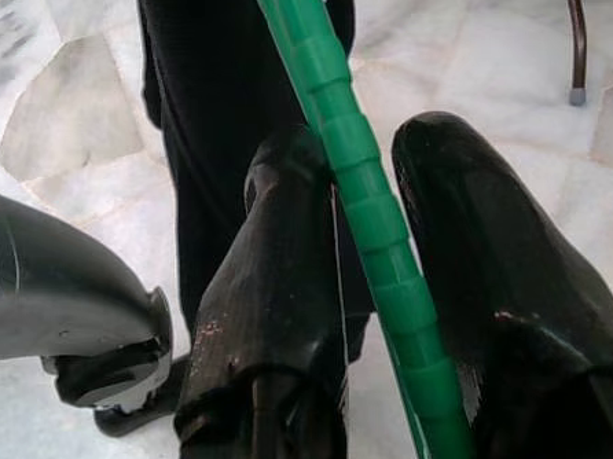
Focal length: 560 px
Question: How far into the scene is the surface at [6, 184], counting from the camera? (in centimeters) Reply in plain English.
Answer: Maybe 94.6 cm.

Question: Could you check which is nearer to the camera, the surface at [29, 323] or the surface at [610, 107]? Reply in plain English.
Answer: Looks like the surface at [29, 323].

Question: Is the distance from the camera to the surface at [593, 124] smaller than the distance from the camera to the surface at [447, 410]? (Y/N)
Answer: N.

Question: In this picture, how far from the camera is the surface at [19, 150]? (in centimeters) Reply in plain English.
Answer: Roughly 97.7 cm.

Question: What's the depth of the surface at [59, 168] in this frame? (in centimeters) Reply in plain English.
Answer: Its depth is about 95.3 cm.

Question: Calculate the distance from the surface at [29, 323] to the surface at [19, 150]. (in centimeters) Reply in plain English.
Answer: My estimate is 77.5 cm.

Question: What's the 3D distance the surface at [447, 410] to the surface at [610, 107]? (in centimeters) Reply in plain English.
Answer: About 103.6 cm, straight-line.

